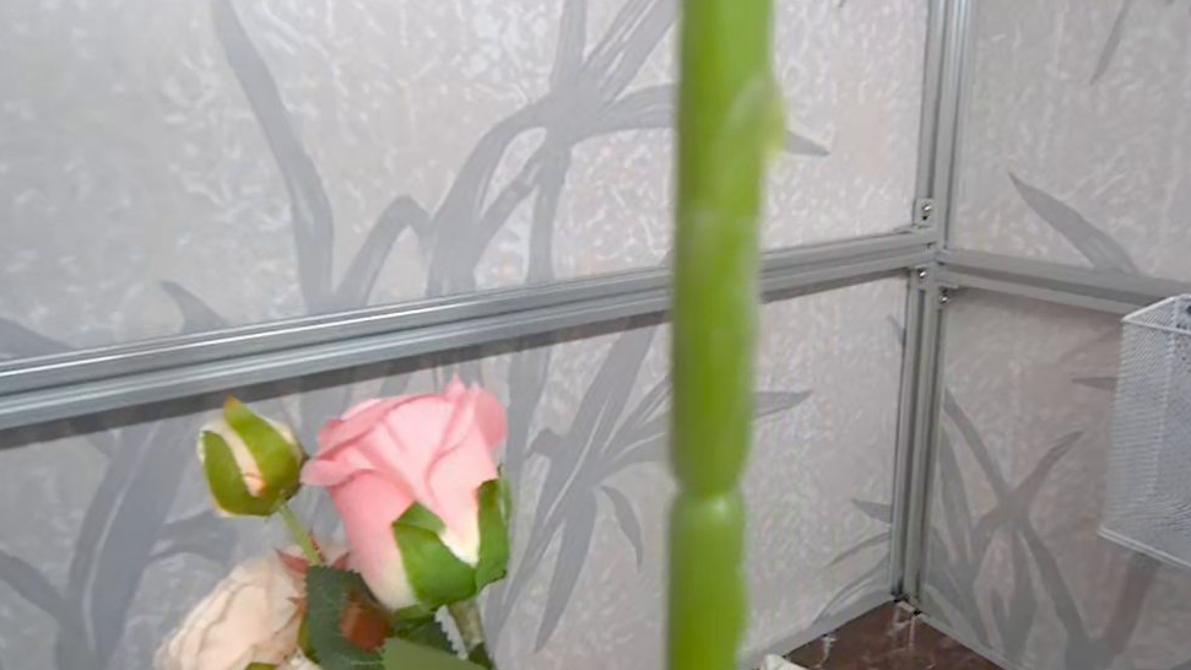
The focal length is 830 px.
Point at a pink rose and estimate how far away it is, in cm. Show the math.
Location: (404, 452)
Endpoints: (371, 400), (476, 561)
Size in the image = √((476 - 371)² + (561 - 400)²) = 192 px
True size ≈ 5.8 cm
Depth = focal length · true size / size in the image = 830 · 5.8 / 192 = 25.1 cm
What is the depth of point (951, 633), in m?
0.985
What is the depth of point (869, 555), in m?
0.980
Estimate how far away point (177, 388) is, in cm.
48.4
